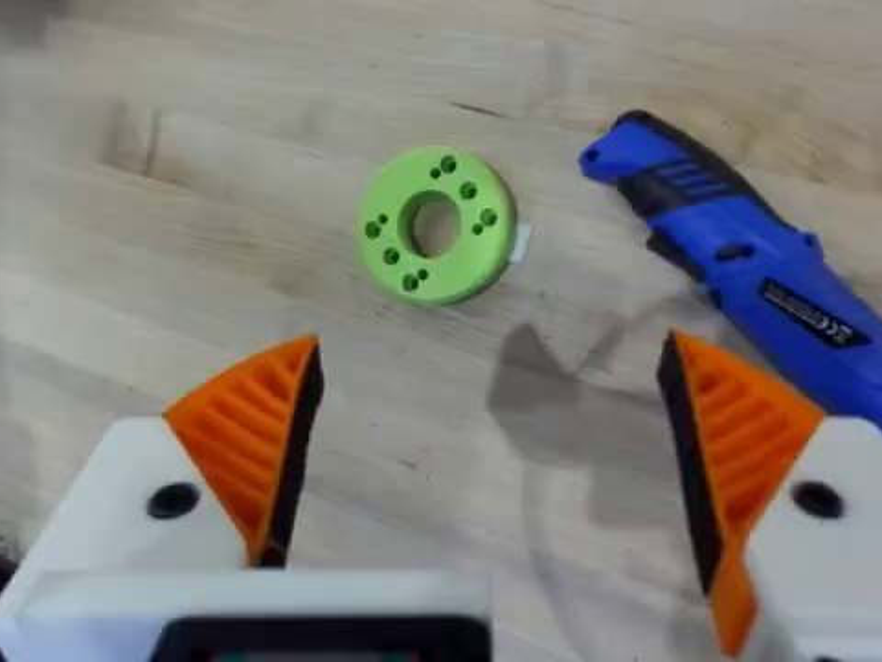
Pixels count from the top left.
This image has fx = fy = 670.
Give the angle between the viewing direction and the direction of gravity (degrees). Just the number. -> 18
